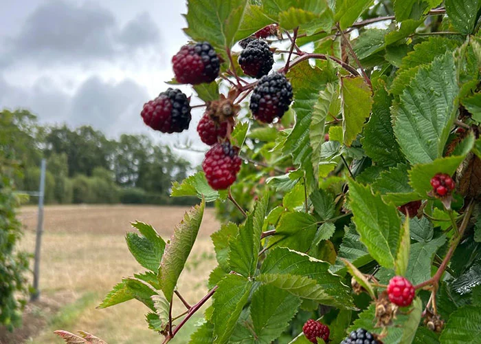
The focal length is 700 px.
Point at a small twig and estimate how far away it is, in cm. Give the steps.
Pixel: (354, 56)
Edge pixels: (337, 23), (372, 89)
Size in the image = sqrt((372 - 337)^2 + (89 - 23)^2) = 75 px
True size ≈ 4.2 cm
Depth = focal length * true size / size in the image = 700 * 4.2 / 75 = 39.2 cm
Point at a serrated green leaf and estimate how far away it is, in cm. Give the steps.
Pixel: (427, 111)
Edge pixels: (412, 163), (448, 51)
Size in the image = sqrt((448 - 412)^2 + (163 - 51)^2) = 118 px
True size ≈ 5.7 cm
Depth = focal length * true size / size in the image = 700 * 5.7 / 118 = 33.8 cm
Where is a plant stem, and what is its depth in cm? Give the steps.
Pixel: (451, 250)
Edge pixels: (420, 288), (473, 201)
Size in the image = sqrt((473 - 420)^2 + (288 - 201)^2) = 102 px
True size ≈ 4.6 cm
Depth = focal length * true size / size in the image = 700 * 4.6 / 102 = 31.6 cm
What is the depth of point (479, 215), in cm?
35.4
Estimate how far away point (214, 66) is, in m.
0.29
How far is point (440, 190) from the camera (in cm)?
30.9
